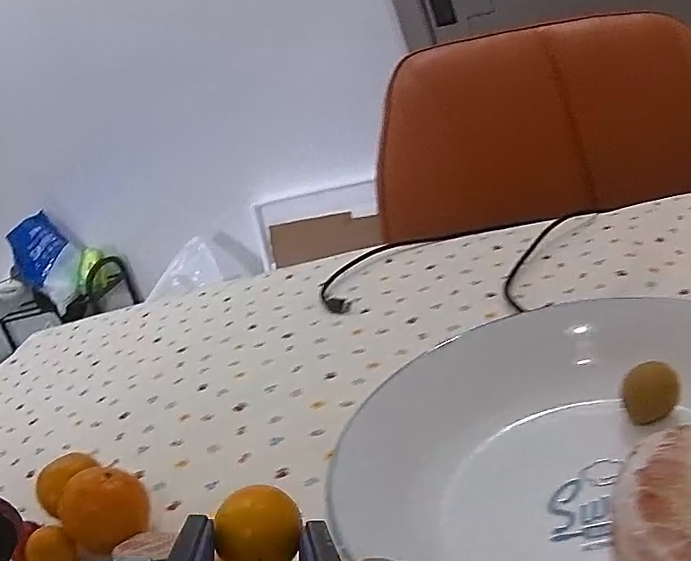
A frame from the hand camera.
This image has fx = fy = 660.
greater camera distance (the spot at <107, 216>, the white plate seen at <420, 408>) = The spot at <107, 216>.
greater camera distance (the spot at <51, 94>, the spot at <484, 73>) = The spot at <51, 94>.
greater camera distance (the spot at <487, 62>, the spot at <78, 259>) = The spot at <78, 259>.
